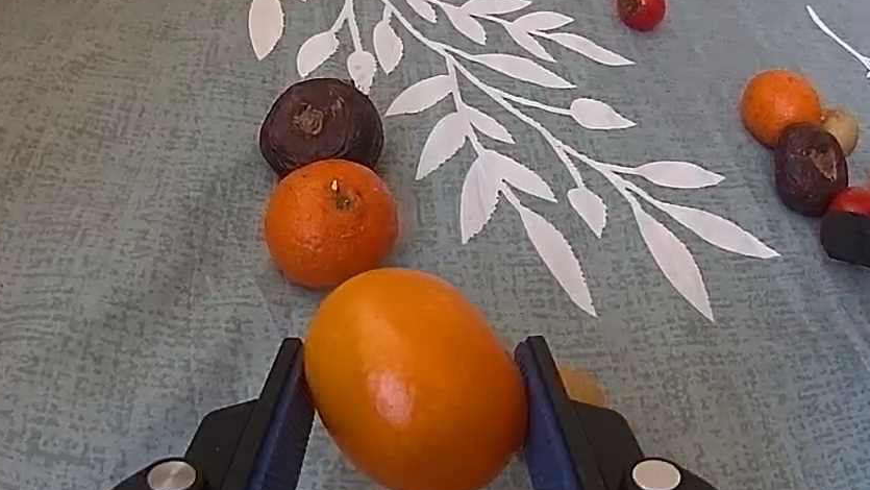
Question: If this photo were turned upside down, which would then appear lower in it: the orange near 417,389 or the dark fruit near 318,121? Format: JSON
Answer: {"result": "the dark fruit"}

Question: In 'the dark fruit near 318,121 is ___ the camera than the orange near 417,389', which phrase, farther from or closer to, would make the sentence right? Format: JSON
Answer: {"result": "farther from"}

